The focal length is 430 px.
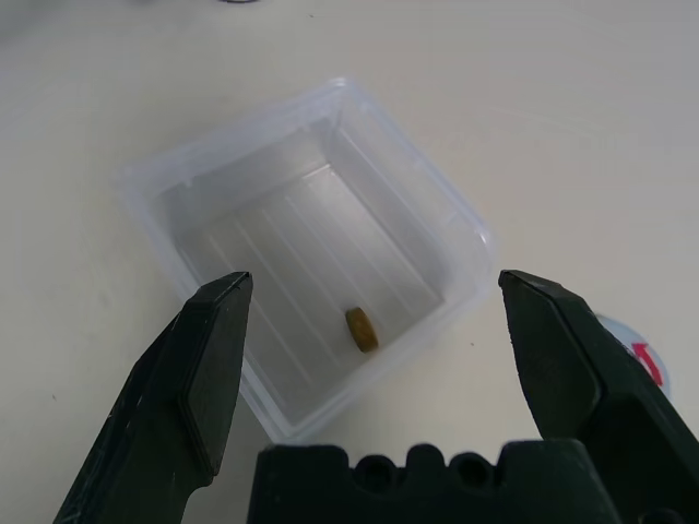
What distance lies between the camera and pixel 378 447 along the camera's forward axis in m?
0.180

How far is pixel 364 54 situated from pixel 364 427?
0.789 feet

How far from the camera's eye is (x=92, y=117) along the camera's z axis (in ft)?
0.792

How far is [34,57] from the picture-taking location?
10.12 inches

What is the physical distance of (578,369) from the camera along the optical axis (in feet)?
0.270

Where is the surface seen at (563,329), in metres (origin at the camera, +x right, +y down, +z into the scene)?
(0.046, 0.014, 0.089)

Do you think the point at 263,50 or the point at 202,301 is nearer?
the point at 202,301

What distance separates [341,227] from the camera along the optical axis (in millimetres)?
218

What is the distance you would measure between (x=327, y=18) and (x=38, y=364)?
0.280 meters

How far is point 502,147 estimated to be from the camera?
26.6cm

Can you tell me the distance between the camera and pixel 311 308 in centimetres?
19.8

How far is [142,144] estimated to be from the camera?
23.6 cm

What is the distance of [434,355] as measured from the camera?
0.657 feet

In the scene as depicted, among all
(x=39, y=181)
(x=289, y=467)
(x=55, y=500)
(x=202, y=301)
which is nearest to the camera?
(x=289, y=467)

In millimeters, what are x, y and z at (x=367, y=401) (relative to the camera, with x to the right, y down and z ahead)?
(11, 61, 188)

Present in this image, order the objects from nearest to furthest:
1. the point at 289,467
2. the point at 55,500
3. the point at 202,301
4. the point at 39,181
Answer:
the point at 289,467 < the point at 202,301 < the point at 55,500 < the point at 39,181

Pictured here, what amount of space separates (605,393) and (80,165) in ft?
0.820

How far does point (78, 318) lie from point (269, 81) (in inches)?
6.93

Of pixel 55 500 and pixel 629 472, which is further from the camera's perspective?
pixel 55 500

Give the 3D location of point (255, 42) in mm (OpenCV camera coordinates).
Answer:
(-59, -147, 286)

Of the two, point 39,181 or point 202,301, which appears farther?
point 39,181

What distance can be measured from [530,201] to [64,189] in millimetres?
253

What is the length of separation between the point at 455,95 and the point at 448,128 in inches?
1.31
